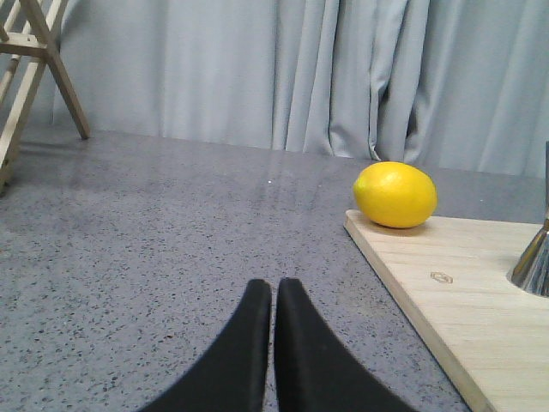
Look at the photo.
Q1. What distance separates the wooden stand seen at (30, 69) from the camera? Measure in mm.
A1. 469 mm.

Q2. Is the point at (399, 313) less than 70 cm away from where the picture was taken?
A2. Yes.

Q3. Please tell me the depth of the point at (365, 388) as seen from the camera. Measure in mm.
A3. 68 mm.

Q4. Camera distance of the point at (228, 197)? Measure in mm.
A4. 501 mm.

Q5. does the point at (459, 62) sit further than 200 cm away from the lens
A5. No.

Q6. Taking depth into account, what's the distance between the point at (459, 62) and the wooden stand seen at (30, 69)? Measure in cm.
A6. 66.7 cm.

